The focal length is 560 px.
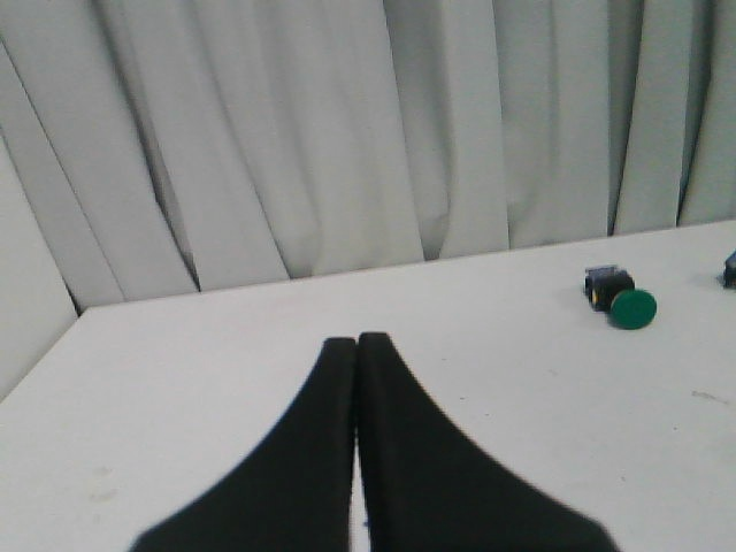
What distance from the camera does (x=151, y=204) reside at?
653 mm

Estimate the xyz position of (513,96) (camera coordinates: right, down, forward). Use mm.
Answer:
(155, -165, 606)

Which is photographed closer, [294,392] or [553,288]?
[294,392]

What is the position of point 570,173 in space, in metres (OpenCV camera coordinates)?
(0.228, -0.087, 0.637)

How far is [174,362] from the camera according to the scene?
572 mm

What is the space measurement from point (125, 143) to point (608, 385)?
21.04 inches

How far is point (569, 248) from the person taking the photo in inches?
26.85

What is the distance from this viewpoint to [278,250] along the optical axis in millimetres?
685

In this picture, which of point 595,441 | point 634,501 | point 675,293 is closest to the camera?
point 634,501

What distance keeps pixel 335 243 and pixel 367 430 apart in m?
0.58

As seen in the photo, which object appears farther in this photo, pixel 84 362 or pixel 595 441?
pixel 84 362

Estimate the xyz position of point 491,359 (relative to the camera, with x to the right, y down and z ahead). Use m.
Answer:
(0.110, 0.098, 0.507)

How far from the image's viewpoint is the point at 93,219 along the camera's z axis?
65.5cm

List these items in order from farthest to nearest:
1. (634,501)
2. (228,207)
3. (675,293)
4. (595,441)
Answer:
1. (228,207)
2. (675,293)
3. (595,441)
4. (634,501)

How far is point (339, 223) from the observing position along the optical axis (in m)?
0.66

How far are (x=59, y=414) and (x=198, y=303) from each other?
201mm

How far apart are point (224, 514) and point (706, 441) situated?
0.42 m

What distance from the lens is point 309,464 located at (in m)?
0.08

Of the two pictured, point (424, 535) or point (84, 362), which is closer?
point (424, 535)

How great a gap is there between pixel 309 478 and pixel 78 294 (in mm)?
723

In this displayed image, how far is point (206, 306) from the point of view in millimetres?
675

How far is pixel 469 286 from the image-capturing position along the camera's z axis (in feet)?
2.06

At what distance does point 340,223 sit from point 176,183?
0.617 ft
